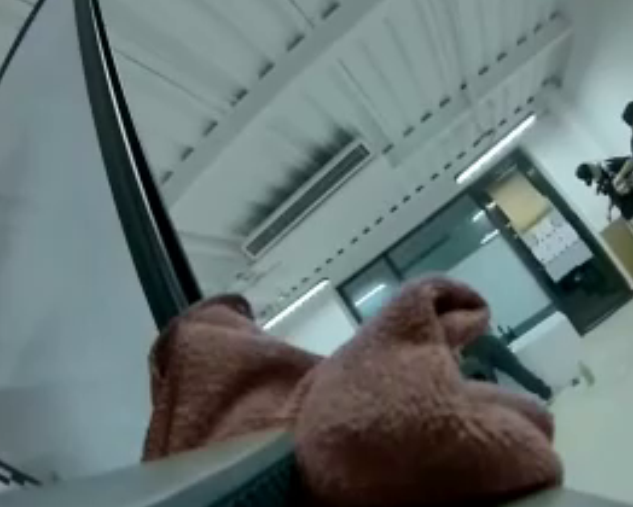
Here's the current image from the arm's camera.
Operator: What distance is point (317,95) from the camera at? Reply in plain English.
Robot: Seen from the camera, point (317,95) lies at a depth of 2.4 meters.
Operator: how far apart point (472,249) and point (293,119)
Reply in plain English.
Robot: Straight-line distance, point (472,249) to point (293,119): 3.1 meters.
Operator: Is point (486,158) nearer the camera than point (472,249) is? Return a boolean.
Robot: True
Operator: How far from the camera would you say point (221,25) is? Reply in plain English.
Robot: The distance from the camera to point (221,25) is 1.6 meters.
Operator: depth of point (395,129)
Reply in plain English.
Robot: From where the picture was taken, point (395,129) is about 3.2 meters away.
